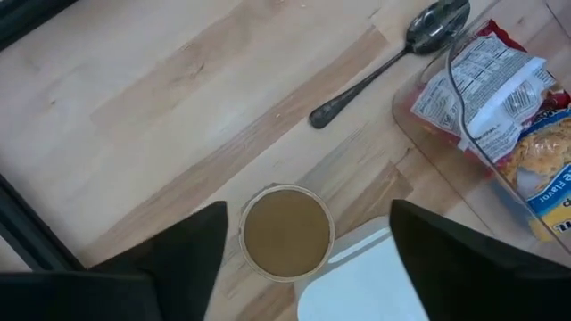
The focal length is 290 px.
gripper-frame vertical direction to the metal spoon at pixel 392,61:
up
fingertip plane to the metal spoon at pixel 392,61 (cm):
23.3
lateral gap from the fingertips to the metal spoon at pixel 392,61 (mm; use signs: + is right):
+102
